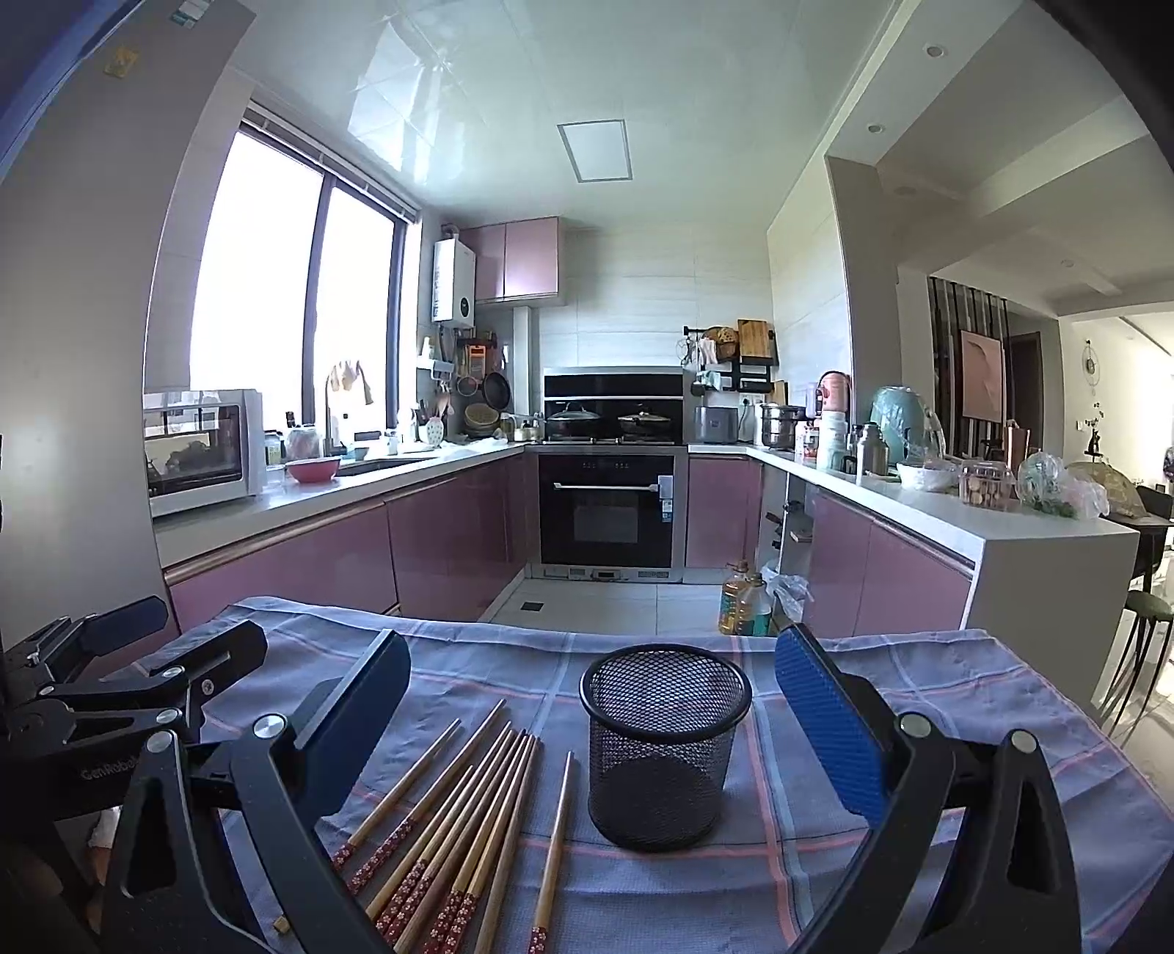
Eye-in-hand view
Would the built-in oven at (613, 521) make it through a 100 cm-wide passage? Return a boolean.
true
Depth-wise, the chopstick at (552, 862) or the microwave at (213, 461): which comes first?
the chopstick
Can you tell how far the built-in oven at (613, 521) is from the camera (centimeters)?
250.9 cm
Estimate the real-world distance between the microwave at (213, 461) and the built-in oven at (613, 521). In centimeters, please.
203.9 cm
